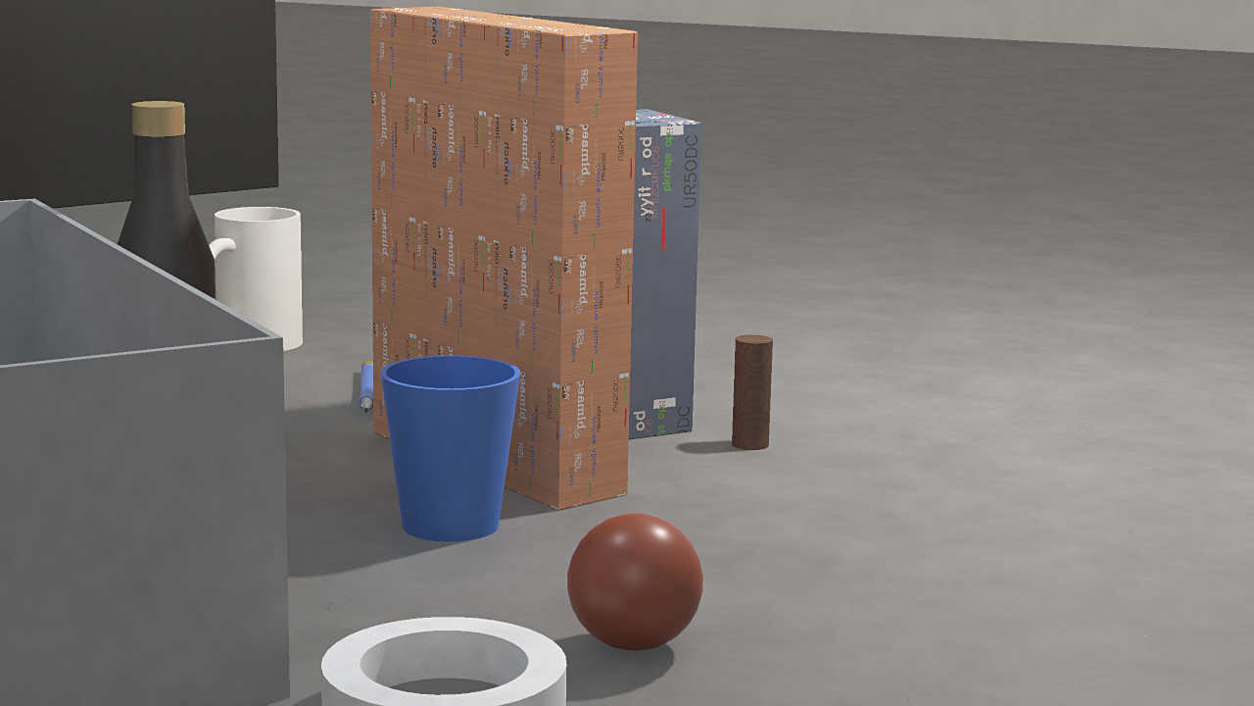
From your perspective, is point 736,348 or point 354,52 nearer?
point 736,348

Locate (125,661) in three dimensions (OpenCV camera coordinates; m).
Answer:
(-0.219, 0.135, 0.896)

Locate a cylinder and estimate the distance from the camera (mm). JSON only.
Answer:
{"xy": [751, 392], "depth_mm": 1339}

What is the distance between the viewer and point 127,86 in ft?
5.565

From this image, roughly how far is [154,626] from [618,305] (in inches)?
15.82

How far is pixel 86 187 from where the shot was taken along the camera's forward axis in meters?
1.691

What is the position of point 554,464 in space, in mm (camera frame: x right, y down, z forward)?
(-43, 66, 1212)

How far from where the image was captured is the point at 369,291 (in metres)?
1.801

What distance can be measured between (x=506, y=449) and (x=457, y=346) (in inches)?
5.20

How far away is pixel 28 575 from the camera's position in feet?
2.837

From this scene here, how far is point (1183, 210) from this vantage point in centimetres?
231.4

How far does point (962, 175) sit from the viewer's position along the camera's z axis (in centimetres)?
253.6

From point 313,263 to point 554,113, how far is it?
0.794 m

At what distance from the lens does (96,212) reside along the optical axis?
7.067 feet

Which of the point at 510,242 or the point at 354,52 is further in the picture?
the point at 354,52

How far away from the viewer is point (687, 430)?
138.5 cm

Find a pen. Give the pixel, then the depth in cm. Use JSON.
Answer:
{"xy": [366, 385], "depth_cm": 144.8}

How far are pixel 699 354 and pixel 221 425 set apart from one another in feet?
2.443

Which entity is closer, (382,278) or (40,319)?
(40,319)
